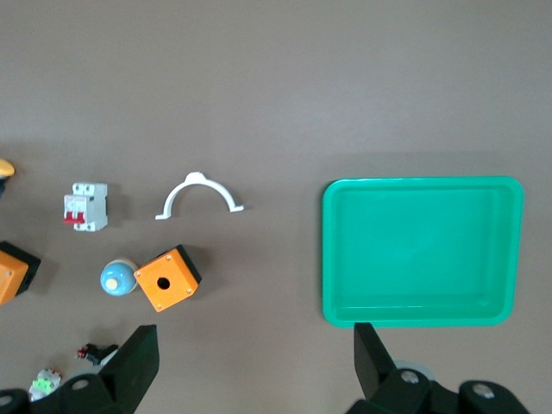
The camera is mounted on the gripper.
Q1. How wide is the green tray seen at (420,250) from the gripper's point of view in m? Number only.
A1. 0.330

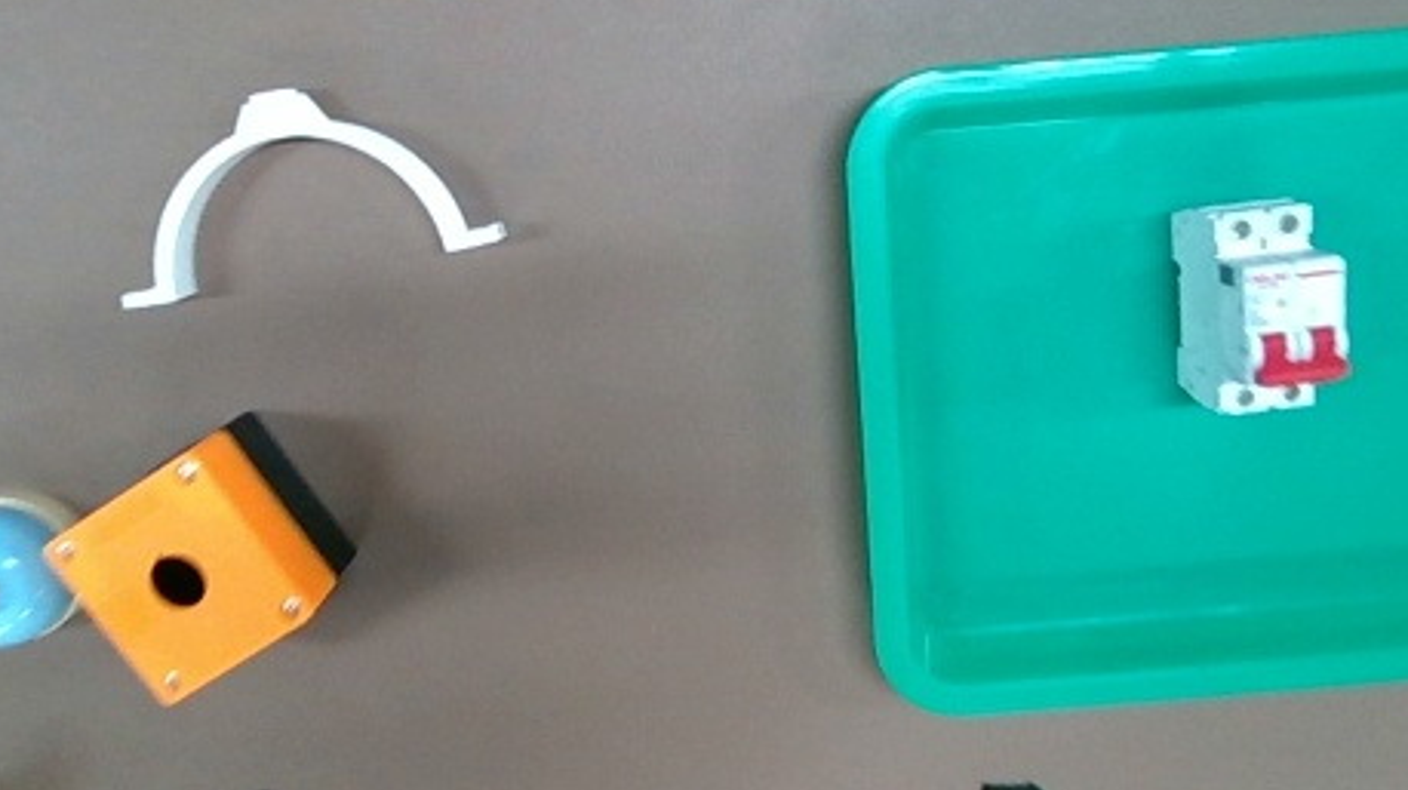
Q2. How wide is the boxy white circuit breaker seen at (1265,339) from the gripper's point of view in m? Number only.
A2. 0.060

